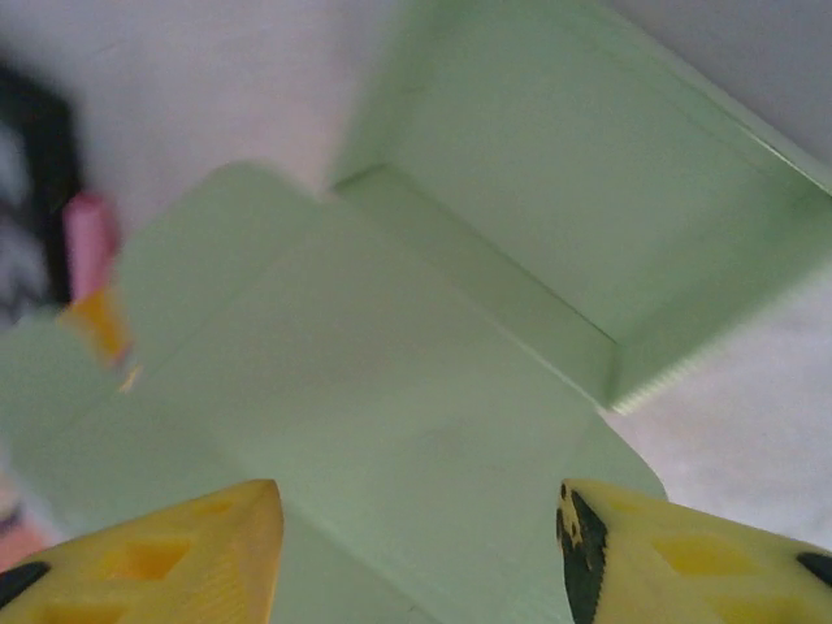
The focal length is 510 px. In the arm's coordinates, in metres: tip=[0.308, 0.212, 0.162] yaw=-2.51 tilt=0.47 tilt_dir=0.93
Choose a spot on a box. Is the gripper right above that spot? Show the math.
Box: at (555, 215)
Where the gripper would land: (578, 207)
Error right in the picture ≈ -0.009 m
Error up in the picture ≈ -0.005 m
Picture right, in the arm's axes = (cos(yaw), sin(yaw)) = (cos(-2.51), sin(-2.51)) = (-0.807, -0.590)
Picture up, in the arm's axes = (-sin(yaw), cos(yaw)) = (0.590, -0.807)
Move = error right × picture right + error up × picture up = -0.009 × (-0.807, -0.590) + (-0.005) × (0.590, -0.807) = (0.004, 0.009) m
Goal = tip + move = (0.308, 0.212) + (0.004, 0.009) = (0.312, 0.221) m
Distance to move = √(0.004² + 0.009²) = 0.010 m
Lined up (within 0.02 m)? 0.010 < 0.02, so yes
